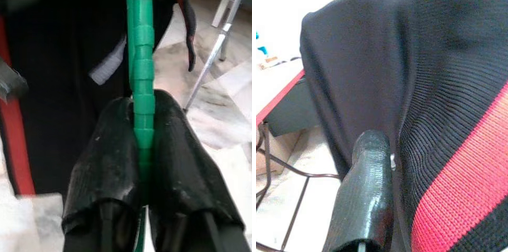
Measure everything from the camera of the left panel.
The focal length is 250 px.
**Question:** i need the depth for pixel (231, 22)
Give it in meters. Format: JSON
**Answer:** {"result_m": 0.942}

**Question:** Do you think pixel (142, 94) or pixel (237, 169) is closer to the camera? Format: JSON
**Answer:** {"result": "pixel (142, 94)"}

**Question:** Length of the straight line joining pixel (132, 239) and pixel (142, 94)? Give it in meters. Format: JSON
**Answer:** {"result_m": 0.039}

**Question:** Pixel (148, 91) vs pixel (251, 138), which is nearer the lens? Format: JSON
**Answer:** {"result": "pixel (148, 91)"}

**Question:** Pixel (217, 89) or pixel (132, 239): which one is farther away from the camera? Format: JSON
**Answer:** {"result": "pixel (217, 89)"}

